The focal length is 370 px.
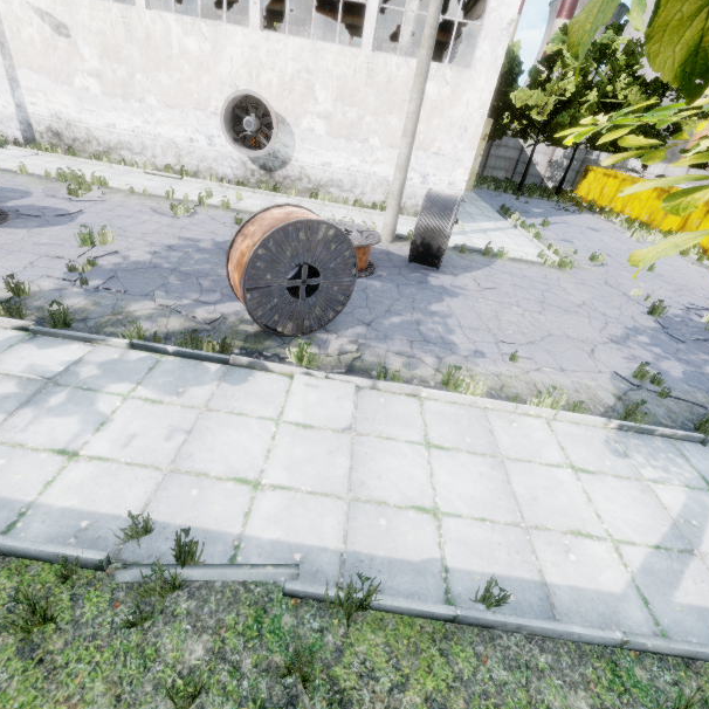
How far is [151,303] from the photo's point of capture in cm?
690

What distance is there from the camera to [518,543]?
13.2 ft

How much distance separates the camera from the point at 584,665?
3.19 m

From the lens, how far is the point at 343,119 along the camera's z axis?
14703 millimetres

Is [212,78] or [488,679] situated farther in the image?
[212,78]

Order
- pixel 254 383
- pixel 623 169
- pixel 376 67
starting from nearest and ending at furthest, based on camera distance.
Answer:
pixel 254 383 < pixel 376 67 < pixel 623 169

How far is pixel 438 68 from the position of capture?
44.9 feet

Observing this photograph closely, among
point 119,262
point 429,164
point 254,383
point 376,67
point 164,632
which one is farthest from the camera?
point 429,164

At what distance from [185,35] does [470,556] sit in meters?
18.4

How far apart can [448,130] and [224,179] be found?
9394mm

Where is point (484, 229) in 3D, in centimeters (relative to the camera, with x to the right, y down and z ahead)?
(579, -555, 1670)

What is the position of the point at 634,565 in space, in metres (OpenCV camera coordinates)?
(2.98, 2.24, 4.05)

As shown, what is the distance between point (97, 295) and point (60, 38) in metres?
14.2

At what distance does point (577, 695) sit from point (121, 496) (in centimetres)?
435

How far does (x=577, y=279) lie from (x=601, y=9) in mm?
13684

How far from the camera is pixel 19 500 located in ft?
11.6

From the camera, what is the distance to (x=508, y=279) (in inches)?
450

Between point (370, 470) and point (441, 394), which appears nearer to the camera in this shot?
point (370, 470)

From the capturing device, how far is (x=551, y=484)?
4803mm

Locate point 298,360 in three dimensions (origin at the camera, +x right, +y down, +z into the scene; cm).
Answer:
(-90, 10, 605)

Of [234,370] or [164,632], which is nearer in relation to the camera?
[164,632]

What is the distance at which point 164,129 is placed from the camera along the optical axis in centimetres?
1520

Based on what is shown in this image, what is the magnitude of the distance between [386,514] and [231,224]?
10.4 meters
